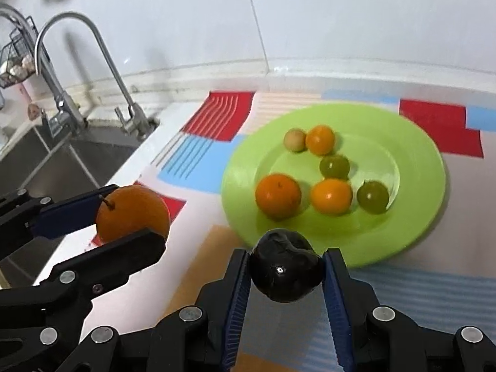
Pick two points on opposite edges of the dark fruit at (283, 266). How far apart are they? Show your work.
Physical span ≈ 2.8 cm
Edge pixels: (259, 239), (307, 293)
Apparent span = √((307 − 259)² + (293 − 239)²) = 72 px
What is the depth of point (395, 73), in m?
0.345
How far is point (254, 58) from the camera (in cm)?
41.1
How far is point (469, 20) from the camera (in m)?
0.258
